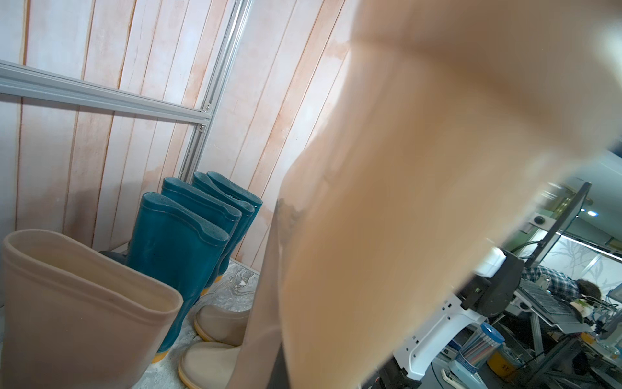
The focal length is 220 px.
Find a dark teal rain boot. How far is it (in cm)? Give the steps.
Pixel: (178, 243)
Opposite edges: (127, 261), (196, 299)
Span in pixels = sqrt((196 - 127)^2 + (299 - 261)^2) = 79 px
Real span: about 12.9 cm
Distance = focal length * real span / span in pixels = 220 * 12.9 / 79 = 35.9 cm
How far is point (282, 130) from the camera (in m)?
0.72
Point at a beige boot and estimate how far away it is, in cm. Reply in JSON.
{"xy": [219, 324], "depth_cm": 47.9}
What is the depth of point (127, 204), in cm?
57.5
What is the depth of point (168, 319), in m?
0.21
